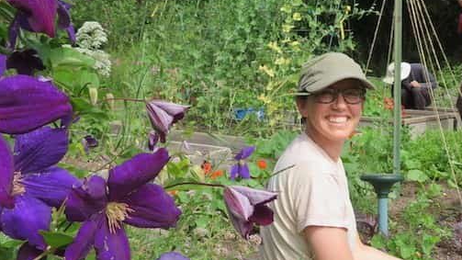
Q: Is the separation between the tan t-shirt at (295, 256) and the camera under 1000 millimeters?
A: No.
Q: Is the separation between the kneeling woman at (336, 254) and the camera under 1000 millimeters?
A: No.
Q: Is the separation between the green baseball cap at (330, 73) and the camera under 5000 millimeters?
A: Yes.
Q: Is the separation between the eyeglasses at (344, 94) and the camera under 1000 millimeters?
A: No.
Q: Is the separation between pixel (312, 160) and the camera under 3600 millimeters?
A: Yes.
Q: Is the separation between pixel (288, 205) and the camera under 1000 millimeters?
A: No.
